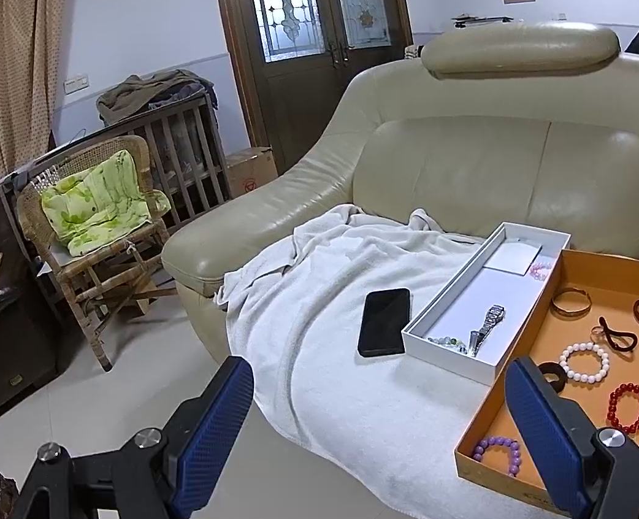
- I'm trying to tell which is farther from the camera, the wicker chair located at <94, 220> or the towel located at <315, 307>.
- the wicker chair
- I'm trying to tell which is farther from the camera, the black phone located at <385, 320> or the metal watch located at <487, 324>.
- the black phone
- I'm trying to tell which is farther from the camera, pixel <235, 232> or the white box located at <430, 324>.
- pixel <235, 232>
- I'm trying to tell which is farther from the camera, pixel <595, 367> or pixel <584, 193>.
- pixel <584, 193>
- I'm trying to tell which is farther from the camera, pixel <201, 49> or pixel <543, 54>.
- pixel <201, 49>
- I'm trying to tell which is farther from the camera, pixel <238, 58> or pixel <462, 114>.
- pixel <238, 58>
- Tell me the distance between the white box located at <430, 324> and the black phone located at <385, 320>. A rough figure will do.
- 0.07 m
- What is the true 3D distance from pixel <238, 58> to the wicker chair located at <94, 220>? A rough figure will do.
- 1.82 m
